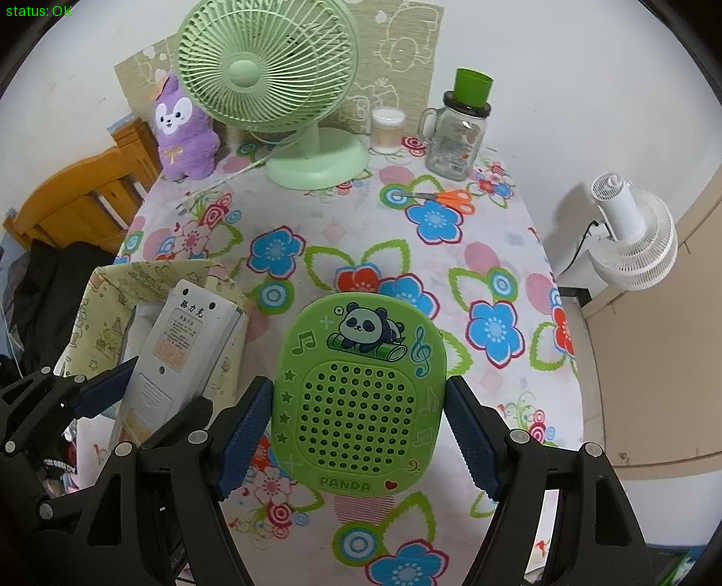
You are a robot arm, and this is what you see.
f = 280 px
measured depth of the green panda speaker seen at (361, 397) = 11.2 centimetres
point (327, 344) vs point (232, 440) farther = point (327, 344)
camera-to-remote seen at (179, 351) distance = 12.1 centimetres
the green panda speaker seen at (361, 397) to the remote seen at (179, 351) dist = 9.6 centimetres
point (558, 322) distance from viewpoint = 30.7 centimetres
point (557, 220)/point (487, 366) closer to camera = point (487, 366)
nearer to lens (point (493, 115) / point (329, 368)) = point (329, 368)
